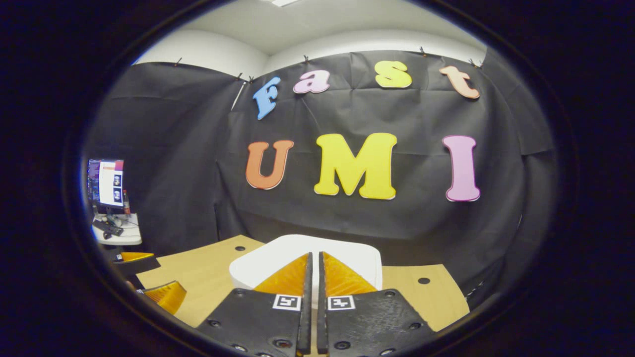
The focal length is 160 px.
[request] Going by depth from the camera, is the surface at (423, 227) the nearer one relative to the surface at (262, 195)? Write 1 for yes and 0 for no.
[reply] 1
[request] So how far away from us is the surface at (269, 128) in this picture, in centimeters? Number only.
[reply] 85.3
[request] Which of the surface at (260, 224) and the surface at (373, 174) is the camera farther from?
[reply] surface at (260, 224)
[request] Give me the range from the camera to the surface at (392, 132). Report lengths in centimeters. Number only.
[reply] 57.6
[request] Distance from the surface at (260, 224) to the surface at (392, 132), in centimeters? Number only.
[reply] 85.3
